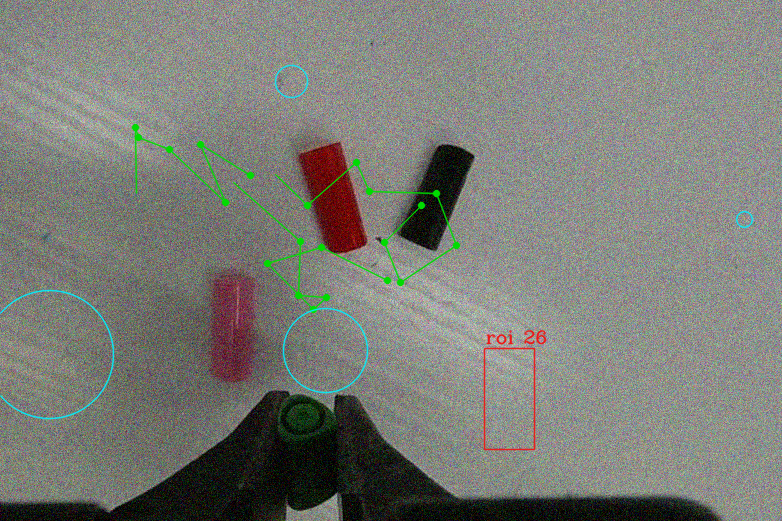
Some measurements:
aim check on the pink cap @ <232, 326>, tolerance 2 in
yep
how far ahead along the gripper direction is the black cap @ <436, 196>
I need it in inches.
2.3 in
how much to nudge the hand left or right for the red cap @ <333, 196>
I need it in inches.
right 0.2 in
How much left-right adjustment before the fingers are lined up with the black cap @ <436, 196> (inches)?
right 1.5 in
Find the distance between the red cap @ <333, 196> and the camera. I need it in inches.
6.2 in
